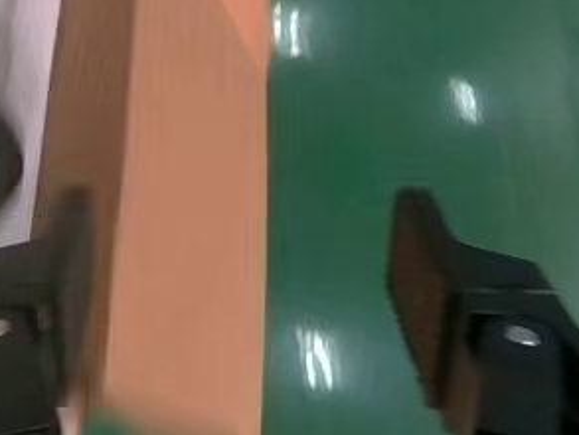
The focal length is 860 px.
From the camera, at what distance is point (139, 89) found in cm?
32.4

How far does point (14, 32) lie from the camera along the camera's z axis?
32.7 centimetres

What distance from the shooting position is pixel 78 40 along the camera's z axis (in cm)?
33.6

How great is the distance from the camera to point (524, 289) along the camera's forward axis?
13.1 cm

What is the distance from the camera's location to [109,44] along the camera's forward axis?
0.329 m

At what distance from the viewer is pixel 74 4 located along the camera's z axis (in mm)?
342

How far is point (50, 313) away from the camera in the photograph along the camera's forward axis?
0.389 feet

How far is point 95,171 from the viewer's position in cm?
31.4

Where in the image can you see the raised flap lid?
[184, 107]
